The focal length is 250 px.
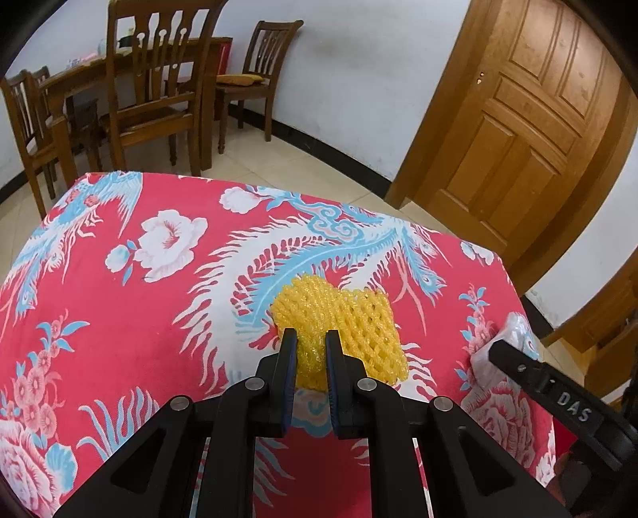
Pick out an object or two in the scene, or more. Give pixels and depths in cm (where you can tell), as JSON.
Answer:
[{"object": "yellow foam net", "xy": [368, 327]}, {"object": "table", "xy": [120, 319], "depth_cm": 11.8}]

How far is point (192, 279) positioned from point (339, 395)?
12.2 centimetres

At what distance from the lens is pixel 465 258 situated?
0.249m

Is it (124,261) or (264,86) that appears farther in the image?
(264,86)

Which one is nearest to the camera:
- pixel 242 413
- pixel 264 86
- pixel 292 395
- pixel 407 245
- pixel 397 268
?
pixel 242 413

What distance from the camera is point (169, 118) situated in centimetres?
66.8

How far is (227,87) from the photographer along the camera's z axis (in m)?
1.028

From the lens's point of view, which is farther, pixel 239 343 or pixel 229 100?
pixel 229 100

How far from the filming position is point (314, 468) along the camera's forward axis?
0.098 m

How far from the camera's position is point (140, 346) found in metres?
0.114

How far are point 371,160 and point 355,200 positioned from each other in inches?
10.84

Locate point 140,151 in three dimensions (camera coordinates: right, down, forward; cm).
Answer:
(-116.7, -81.9, 120.2)

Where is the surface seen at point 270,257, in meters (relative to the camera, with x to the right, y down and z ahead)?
(-0.032, -0.011, 0.179)

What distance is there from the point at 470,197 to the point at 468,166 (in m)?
0.185

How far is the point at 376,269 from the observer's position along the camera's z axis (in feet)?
0.648

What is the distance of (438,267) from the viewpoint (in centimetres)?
22.2

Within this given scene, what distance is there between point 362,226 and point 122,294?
0.210 m

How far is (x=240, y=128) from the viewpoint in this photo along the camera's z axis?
5.314 feet
